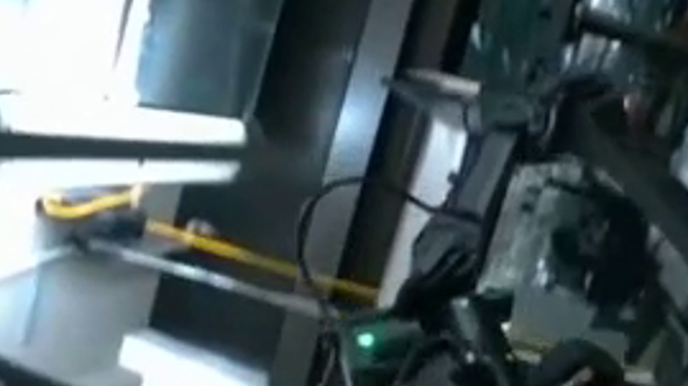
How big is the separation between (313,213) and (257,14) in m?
0.917

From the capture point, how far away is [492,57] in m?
3.954

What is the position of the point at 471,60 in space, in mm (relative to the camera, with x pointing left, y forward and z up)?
(-614, 3976, 620)

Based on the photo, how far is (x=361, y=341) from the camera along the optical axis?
2.000ft

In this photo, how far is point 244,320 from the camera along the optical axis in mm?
3952

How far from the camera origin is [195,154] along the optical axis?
2596 millimetres

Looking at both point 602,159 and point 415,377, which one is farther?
point 602,159

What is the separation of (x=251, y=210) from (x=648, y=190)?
3367 millimetres

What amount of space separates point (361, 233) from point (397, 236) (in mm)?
172

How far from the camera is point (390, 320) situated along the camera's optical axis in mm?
619

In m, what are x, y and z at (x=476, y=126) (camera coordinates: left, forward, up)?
(-0.136, 0.841, 0.066)

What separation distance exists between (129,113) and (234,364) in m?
1.959

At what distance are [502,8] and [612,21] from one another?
7.827ft

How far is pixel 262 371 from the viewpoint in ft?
12.961

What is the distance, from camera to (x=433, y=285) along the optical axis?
2.107ft

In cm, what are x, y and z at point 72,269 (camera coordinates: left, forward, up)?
(106.7, 354.3, -32.0)

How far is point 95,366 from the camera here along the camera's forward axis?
12.524ft

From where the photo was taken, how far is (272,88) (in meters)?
3.977

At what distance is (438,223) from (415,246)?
30 millimetres
